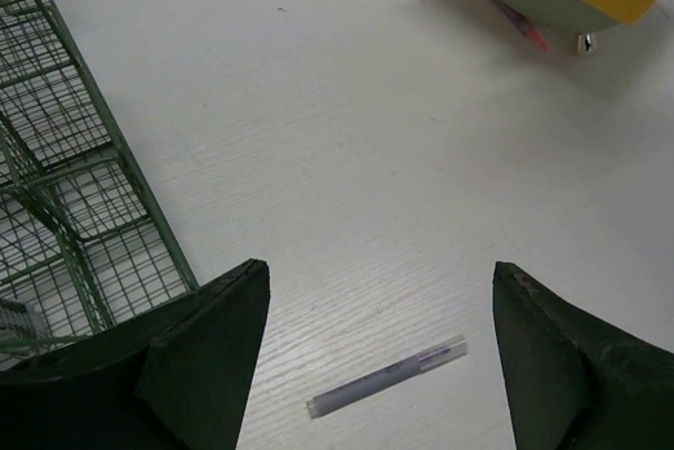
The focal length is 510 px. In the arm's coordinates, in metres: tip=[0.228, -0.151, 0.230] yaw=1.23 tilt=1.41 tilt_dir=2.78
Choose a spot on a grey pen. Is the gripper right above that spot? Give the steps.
Grey pen: pixel (439, 354)
Spot straight below the gripper: (348, 405)
Gap right in the picture ≈ 0.064 m
Gap up in the picture ≈ 0.036 m
Picture right, in the arm's axes = (cos(yaw), sin(yaw)) = (cos(1.23), sin(1.23)) = (0.334, 0.942)
Picture up, in the arm's axes = (-sin(yaw), cos(yaw)) = (-0.942, 0.334)
Move = gap right × picture right + gap up × picture up = 0.064 × (0.334, 0.942) + 0.036 × (-0.942, 0.334) = (-0.013, 0.072) m
Goal = tip + move = (0.228, -0.151) + (-0.013, 0.072) = (0.215, -0.079) m
Length of the move = √((-0.013)² + 0.072²) = 0.073 m
Lined up (within 0.02 m)? 0.073 ≥ 0.02, so no
